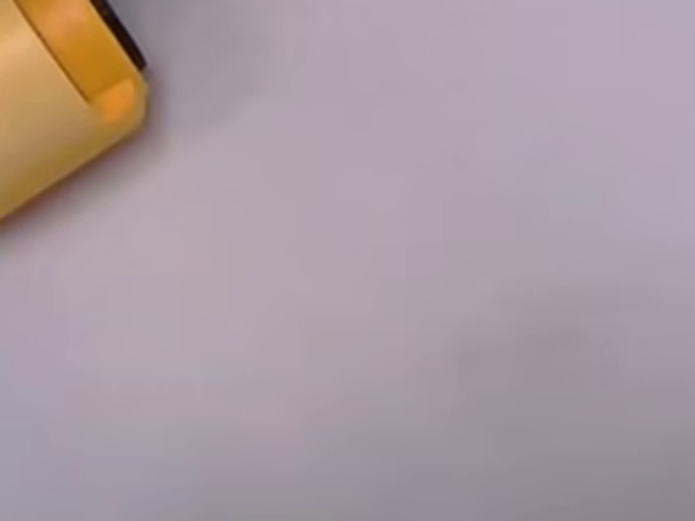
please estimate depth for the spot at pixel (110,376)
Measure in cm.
About 18.2 centimetres from the camera.

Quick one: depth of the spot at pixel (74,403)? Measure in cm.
About 18.1 centimetres from the camera.

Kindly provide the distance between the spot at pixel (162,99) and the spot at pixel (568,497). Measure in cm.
Estimated: 11.9 centimetres.

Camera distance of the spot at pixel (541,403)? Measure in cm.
I'd estimate 17.8 centimetres.

